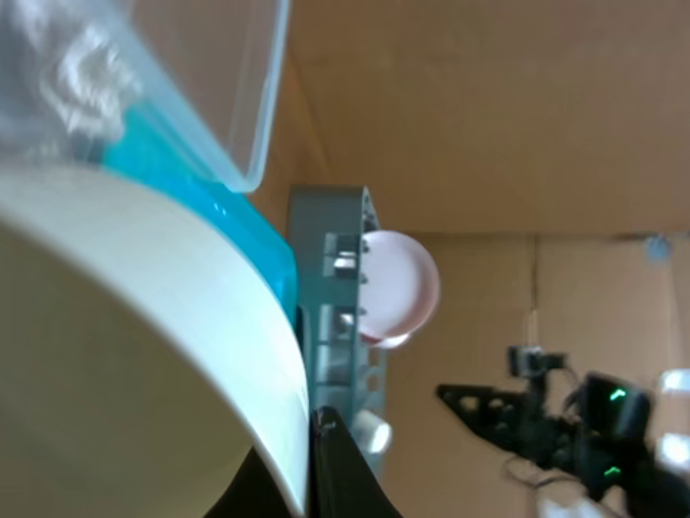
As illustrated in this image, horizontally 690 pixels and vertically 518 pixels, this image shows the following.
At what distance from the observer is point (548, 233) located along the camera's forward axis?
1216mm

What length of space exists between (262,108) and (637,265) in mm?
1223

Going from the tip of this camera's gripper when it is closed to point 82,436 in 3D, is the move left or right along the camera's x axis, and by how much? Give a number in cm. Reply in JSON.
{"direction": "left", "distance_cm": 6.6}

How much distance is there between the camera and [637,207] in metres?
1.038

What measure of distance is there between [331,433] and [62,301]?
8.0 cm

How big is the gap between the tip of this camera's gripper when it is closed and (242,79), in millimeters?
174

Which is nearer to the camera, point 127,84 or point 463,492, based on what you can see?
point 127,84

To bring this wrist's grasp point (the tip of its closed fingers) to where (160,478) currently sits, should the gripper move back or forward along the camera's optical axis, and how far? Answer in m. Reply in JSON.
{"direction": "forward", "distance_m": 0.033}

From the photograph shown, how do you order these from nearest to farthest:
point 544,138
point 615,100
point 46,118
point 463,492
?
point 46,118, point 615,100, point 544,138, point 463,492

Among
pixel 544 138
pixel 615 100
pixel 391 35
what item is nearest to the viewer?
pixel 391 35

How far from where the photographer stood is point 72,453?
12.7 cm

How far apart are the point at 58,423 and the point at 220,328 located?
0.285ft

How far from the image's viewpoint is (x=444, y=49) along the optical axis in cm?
61.4

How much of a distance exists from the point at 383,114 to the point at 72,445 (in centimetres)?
70.3

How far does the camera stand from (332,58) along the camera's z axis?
63.7 cm

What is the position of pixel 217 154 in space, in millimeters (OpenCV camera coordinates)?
(-45, -37, 163)

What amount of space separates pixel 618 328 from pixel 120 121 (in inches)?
48.17

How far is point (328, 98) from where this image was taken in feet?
2.376

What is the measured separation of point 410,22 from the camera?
1.875 ft

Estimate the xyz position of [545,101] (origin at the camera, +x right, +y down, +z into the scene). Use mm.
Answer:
(291, -230, 706)

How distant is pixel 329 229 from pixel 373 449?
435 mm

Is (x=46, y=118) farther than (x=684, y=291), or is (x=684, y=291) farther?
(x=684, y=291)

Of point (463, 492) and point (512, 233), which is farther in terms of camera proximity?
point (512, 233)

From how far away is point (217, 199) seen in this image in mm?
396

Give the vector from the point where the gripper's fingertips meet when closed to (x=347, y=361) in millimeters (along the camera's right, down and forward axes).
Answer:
(10, 98, 510)

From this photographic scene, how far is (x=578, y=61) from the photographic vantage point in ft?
2.047

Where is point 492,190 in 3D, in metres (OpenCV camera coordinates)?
(0.302, -0.141, 0.995)
